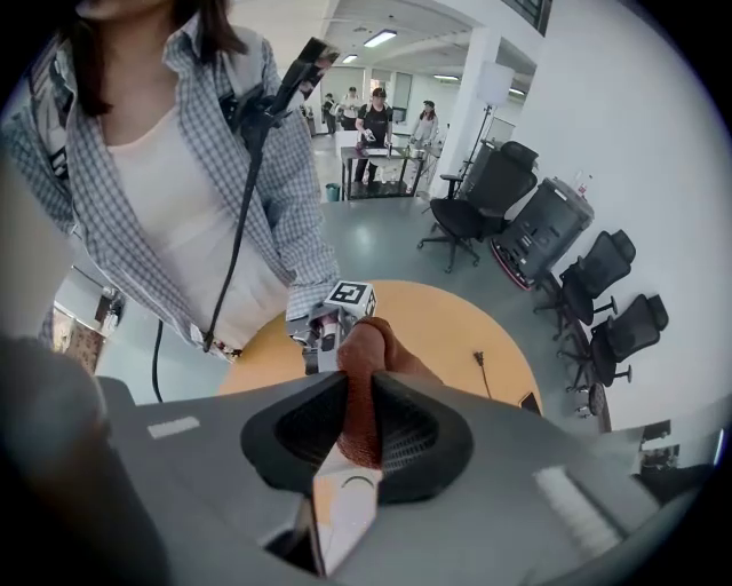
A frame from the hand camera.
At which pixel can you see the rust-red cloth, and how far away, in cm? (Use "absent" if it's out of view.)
(364,372), 10 cm

